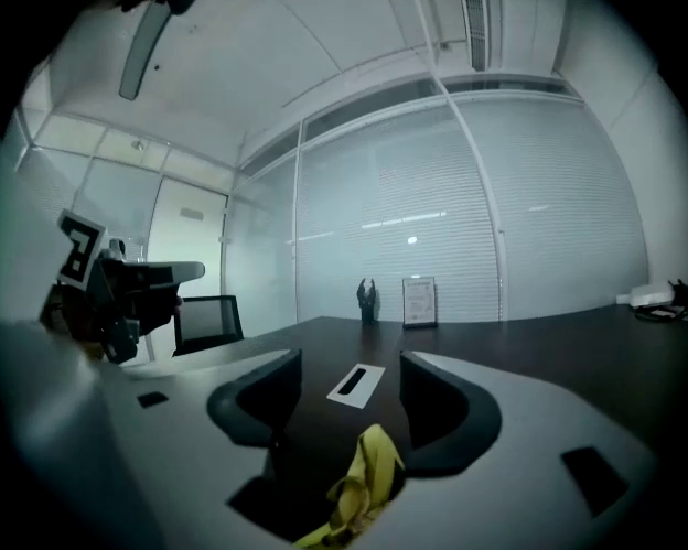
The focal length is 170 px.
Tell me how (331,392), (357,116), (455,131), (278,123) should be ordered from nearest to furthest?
1. (331,392)
2. (455,131)
3. (357,116)
4. (278,123)

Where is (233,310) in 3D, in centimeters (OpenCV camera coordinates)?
(-81.7, 26.5, 108.9)

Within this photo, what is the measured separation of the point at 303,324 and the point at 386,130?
140.2 centimetres

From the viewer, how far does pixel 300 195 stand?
1.266 m

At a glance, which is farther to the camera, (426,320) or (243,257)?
(243,257)

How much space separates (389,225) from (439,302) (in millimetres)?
507

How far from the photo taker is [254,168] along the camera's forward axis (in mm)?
1930

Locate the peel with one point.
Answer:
(361, 488)

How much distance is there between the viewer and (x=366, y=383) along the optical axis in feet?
1.127

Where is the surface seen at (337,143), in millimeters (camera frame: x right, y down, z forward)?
(-49, -1047, 1117)

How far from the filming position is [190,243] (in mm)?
1539

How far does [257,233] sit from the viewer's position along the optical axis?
1540mm

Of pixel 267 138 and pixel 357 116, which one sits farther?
pixel 267 138

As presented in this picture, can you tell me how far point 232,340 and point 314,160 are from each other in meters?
1.549

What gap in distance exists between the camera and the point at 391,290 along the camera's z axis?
908mm

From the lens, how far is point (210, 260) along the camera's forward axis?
1765 mm

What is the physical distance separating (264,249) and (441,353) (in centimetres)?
154.1

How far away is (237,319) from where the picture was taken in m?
1.086
